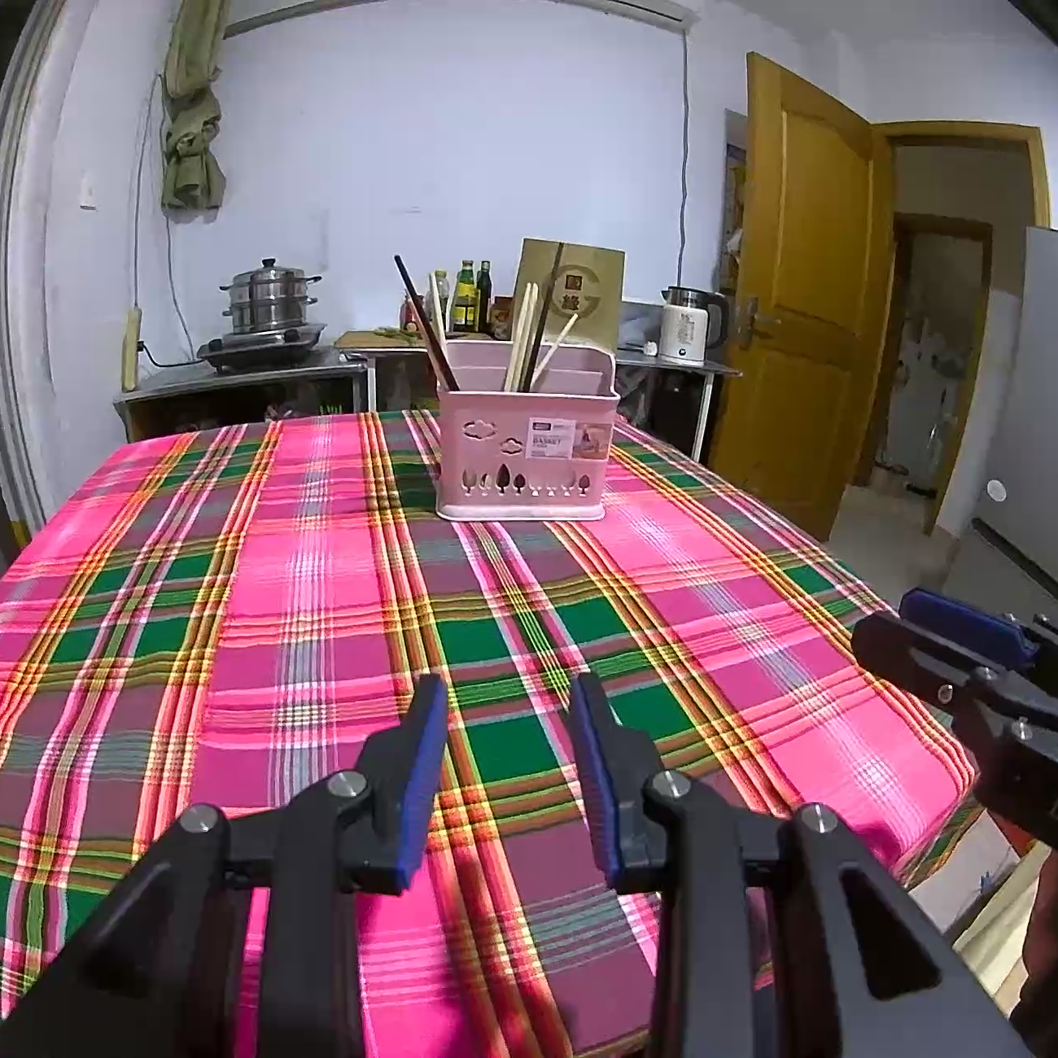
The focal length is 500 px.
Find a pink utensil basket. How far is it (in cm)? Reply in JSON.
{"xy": [519, 456], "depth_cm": 39.8}
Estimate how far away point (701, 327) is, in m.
1.282
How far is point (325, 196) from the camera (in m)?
1.256
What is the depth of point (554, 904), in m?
0.155
